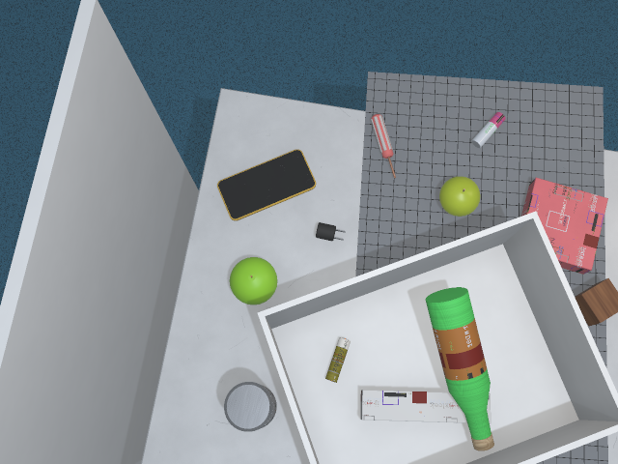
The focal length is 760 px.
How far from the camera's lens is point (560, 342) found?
3.565 ft

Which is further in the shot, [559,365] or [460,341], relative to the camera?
[559,365]

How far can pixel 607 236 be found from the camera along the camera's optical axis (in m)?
1.191

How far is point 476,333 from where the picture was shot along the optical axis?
104.1 centimetres

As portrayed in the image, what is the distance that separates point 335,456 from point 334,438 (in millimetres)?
26

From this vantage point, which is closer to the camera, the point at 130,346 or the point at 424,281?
the point at 424,281

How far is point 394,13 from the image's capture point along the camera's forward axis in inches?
83.21

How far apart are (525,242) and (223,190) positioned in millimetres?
469

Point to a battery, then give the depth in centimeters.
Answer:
[489, 130], 121.1 centimeters

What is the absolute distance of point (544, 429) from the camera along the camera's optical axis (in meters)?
1.121

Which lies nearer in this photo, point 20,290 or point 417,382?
point 20,290

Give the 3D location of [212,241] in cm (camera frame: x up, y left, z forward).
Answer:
(-1.4, 15.2, 119.3)

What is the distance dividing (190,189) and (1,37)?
0.746 m

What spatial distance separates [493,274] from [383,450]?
318 mm

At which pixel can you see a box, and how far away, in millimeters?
(568, 221), 1157 millimeters

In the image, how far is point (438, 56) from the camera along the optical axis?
208.3 centimetres

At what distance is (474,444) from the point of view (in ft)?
3.541

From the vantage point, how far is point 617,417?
3.205 ft

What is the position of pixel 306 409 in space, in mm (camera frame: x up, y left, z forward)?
(-265, 4, 1130)
